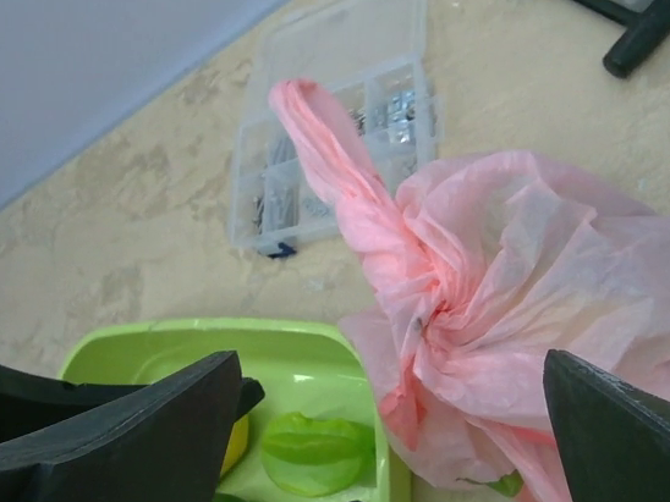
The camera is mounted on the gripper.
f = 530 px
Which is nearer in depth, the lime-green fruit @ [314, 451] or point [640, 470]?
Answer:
point [640, 470]
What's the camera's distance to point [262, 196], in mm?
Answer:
520
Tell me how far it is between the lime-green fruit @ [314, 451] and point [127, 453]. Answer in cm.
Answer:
30.1
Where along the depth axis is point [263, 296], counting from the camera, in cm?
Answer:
50.4
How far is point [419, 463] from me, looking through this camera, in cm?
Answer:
25.8
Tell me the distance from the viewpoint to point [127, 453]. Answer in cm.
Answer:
8.8
